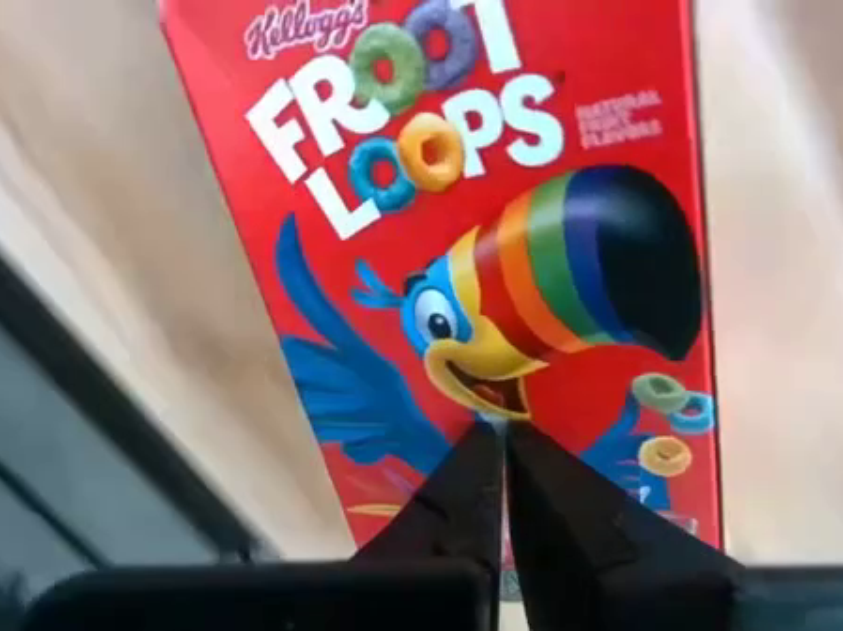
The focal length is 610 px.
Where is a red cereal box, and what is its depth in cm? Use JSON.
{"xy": [451, 138], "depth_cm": 8.5}
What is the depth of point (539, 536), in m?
0.08
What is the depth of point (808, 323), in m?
0.13
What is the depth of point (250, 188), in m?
0.09
